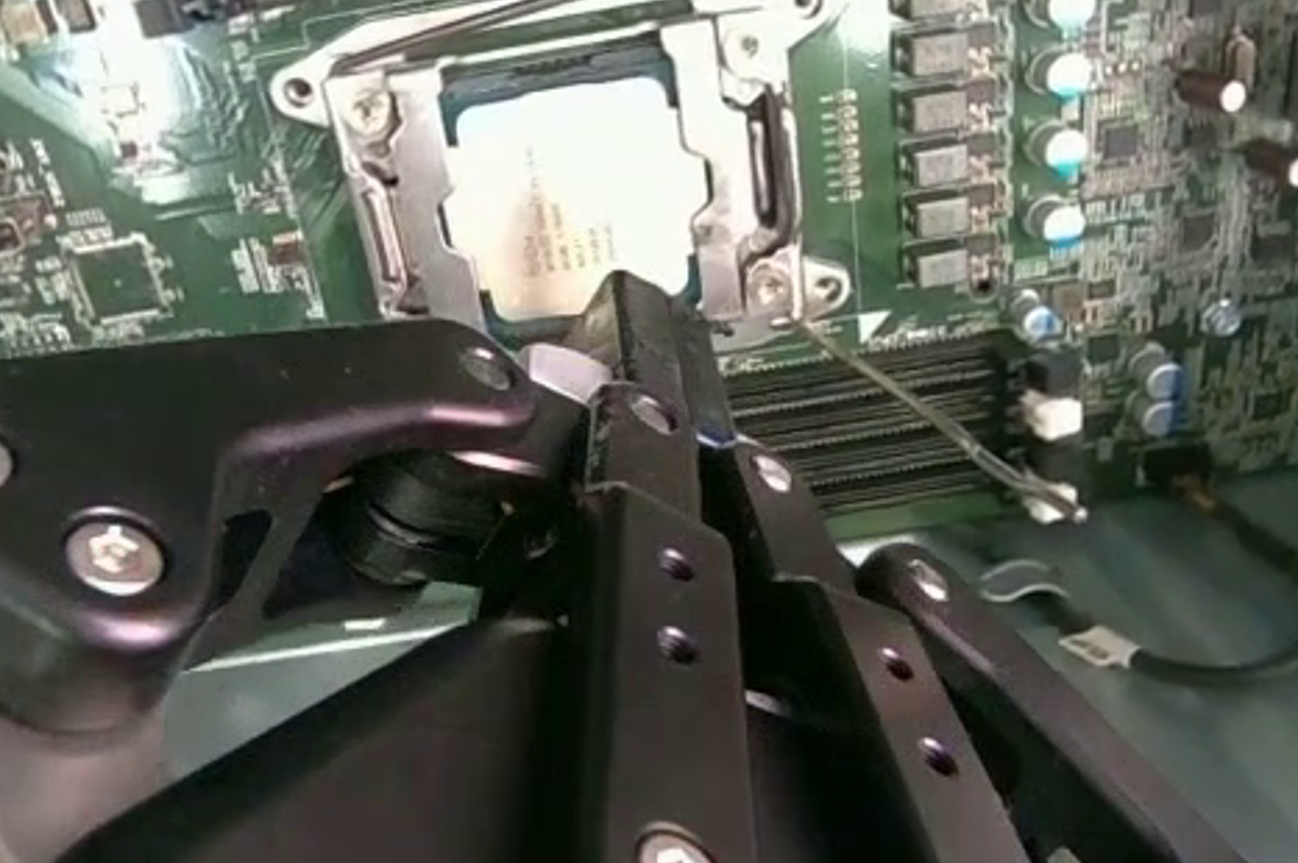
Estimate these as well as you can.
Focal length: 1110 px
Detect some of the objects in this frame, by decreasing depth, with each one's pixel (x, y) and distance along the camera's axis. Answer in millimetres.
1. cylindrical capacitor: [1157, 418], 234 mm
2. cylindrical capacitor: [1151, 368], 232 mm
3. cylindrical capacitor: [1031, 318], 222 mm
4. cylindrical capacitor: [1054, 221], 213 mm
5. cylindrical capacitor: [1059, 148], 206 mm
6. cylindrical capacitor: [1207, 90], 202 mm
7. cylindrical capacitor: [1065, 73], 200 mm

